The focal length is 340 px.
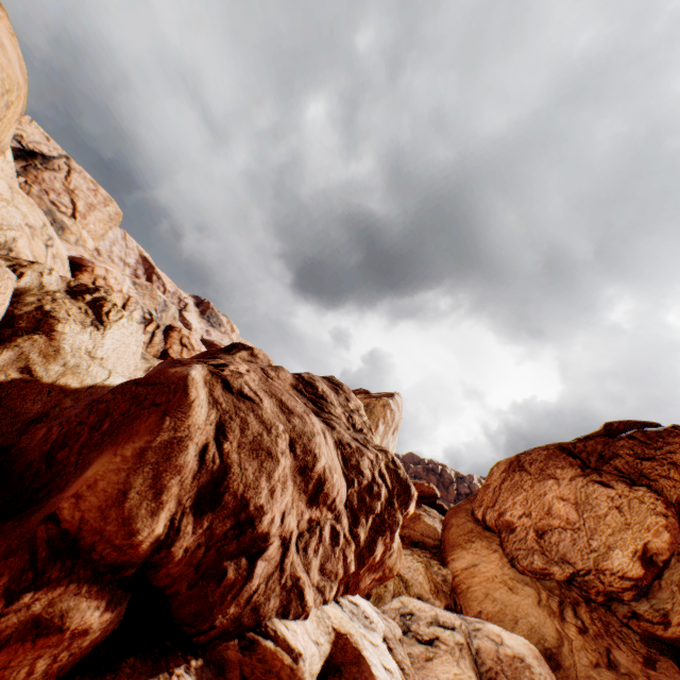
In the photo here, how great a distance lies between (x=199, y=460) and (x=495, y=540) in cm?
2878

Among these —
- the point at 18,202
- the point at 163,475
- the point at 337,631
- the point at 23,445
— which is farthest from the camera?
the point at 18,202

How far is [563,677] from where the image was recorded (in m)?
22.4

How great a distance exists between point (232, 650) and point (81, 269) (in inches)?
1546

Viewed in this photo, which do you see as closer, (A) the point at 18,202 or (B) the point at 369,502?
(B) the point at 369,502

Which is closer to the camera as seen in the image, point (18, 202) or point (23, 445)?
point (23, 445)

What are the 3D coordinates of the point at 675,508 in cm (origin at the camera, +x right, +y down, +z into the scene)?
(2057, 1033, 2086)

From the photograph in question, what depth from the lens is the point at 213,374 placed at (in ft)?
44.3

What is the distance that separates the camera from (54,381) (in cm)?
1766

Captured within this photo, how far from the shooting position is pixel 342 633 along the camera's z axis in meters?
11.4

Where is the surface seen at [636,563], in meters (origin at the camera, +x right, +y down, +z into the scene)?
(17.66, 13.30, 20.22)

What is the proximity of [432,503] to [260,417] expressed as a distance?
37654 millimetres

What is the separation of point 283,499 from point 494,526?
25153mm

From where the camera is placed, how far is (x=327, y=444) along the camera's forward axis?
1562cm

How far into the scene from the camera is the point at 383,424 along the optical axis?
3562 cm

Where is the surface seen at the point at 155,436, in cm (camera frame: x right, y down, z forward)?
(-532, 278, 981)

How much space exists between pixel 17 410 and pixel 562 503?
34.1 meters

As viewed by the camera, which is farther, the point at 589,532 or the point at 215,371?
the point at 589,532

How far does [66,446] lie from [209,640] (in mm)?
7066

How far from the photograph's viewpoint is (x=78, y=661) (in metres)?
8.00

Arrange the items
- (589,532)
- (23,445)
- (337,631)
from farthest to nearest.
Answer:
(589,532) → (337,631) → (23,445)

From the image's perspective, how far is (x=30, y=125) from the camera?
7331cm

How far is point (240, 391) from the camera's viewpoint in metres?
13.8
